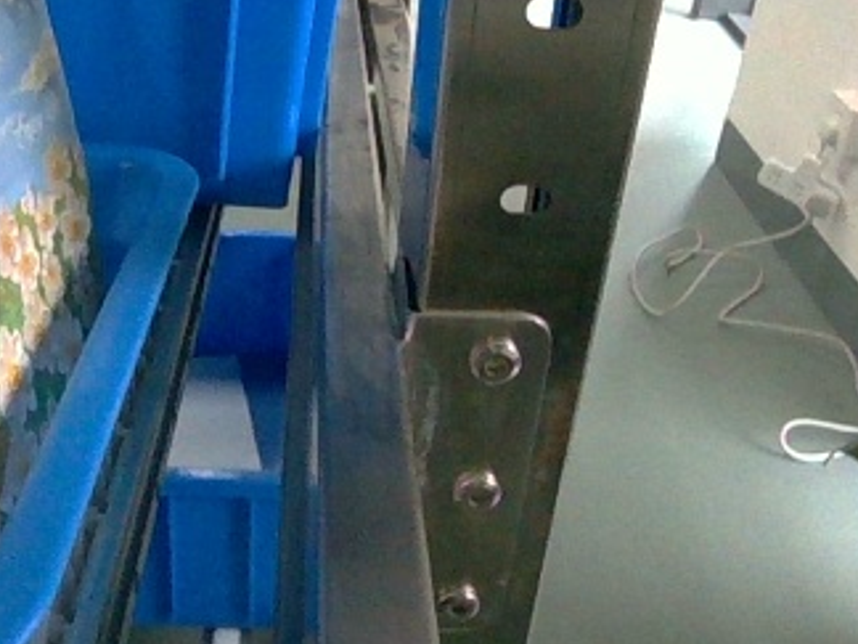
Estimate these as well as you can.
What's the fingertip-to-target distance if the target is the upright steel post seen at column 575, row 41 (mm)? A rough figure will do.
about 155 millimeters

